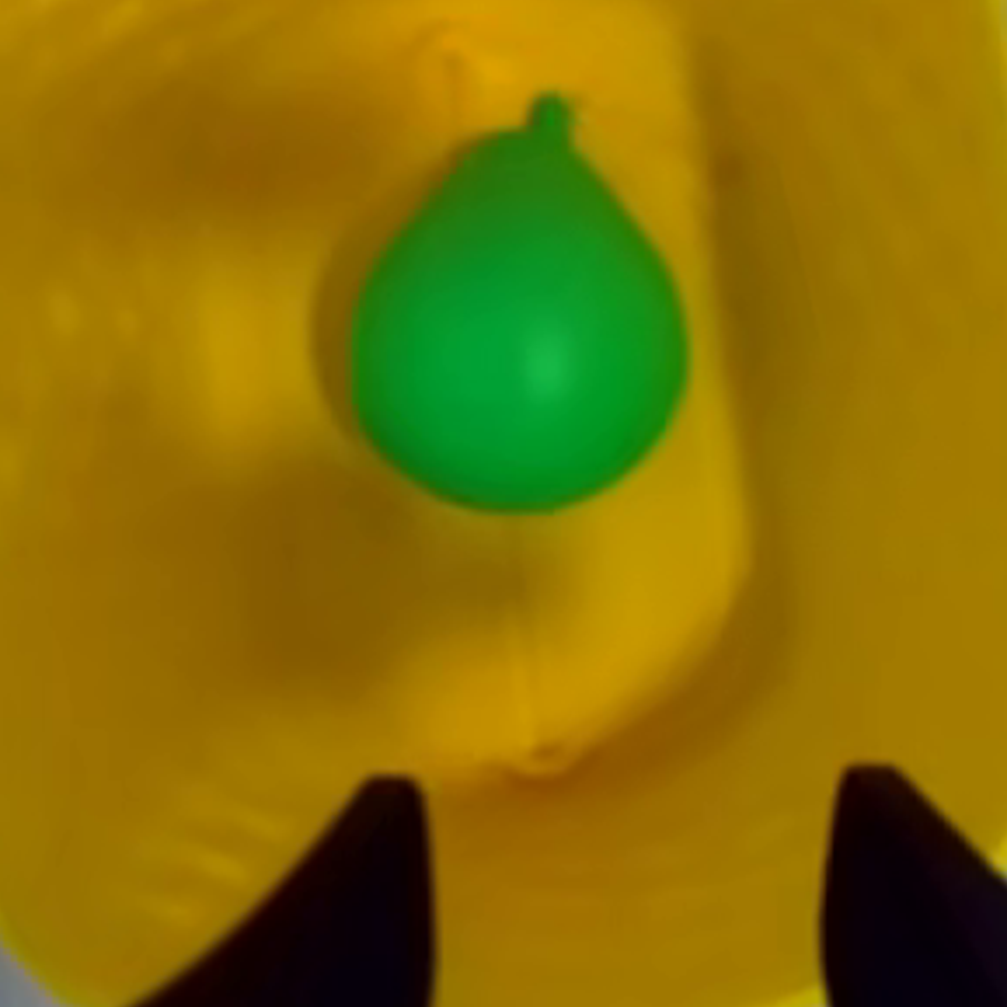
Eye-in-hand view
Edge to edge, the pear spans 6.4 centimeters.
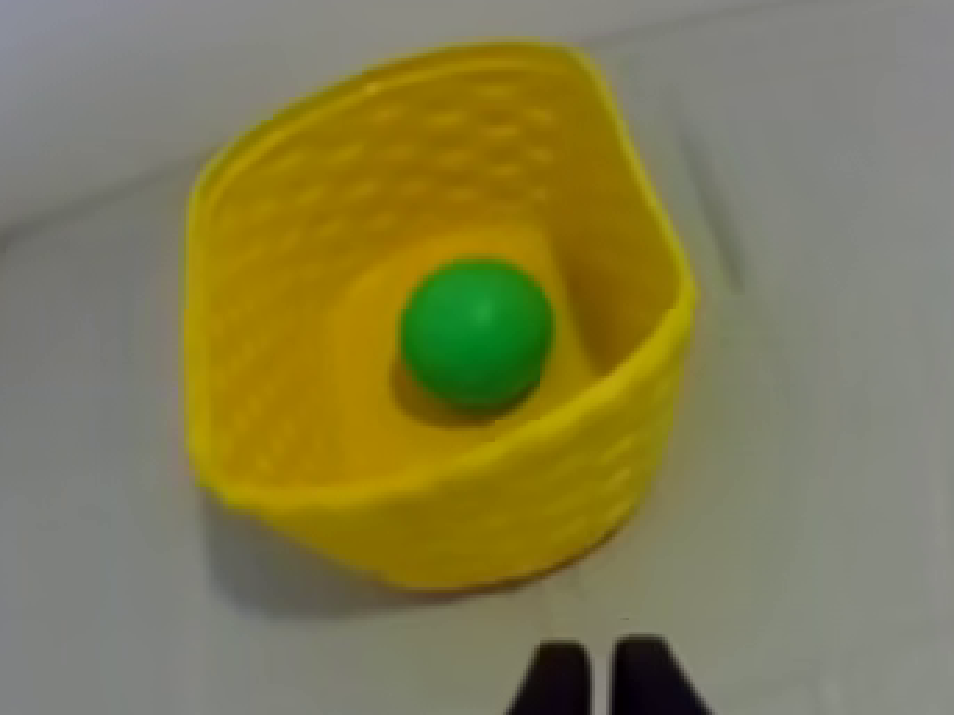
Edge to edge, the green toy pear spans 6.5 centimeters.
